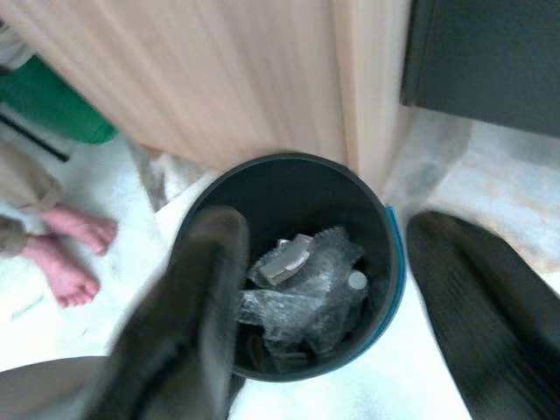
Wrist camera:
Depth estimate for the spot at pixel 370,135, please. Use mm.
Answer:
399 mm.
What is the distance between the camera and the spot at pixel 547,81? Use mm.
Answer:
376 mm.
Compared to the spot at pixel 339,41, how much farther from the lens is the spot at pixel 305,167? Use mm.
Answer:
199 mm.
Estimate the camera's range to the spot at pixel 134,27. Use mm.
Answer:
365 mm.
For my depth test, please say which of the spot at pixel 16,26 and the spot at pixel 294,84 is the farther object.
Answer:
The spot at pixel 16,26.
